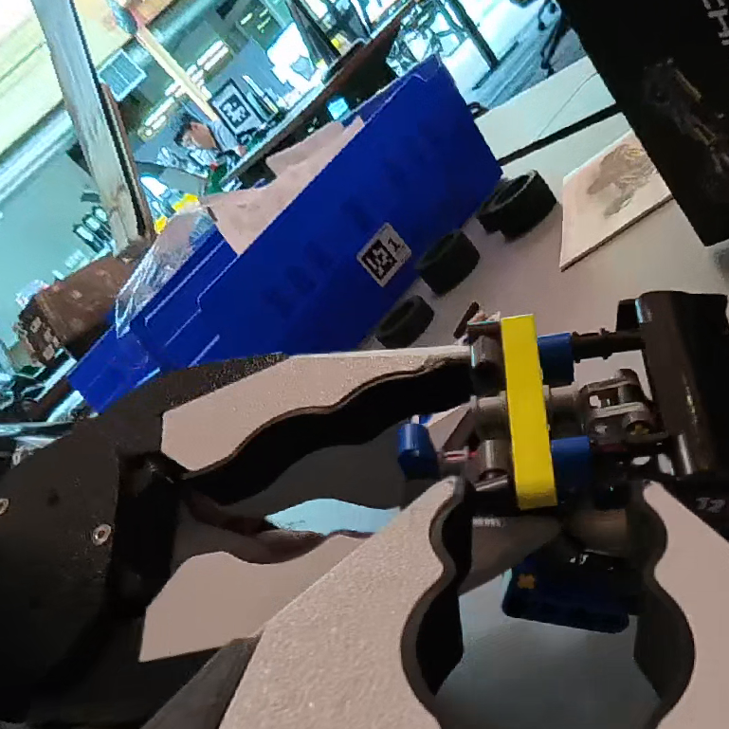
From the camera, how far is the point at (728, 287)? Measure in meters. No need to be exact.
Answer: Around 0.30 m.
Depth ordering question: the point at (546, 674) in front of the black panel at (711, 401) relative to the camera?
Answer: no
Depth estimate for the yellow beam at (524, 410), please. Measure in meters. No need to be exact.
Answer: 0.16 m.
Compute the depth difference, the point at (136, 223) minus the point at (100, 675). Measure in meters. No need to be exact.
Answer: 1.25 m more distance.
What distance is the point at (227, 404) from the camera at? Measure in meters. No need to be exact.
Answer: That's 0.22 m.
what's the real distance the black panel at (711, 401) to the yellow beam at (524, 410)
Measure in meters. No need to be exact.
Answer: That's roughly 0.04 m.
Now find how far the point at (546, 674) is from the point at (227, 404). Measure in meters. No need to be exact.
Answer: 0.12 m
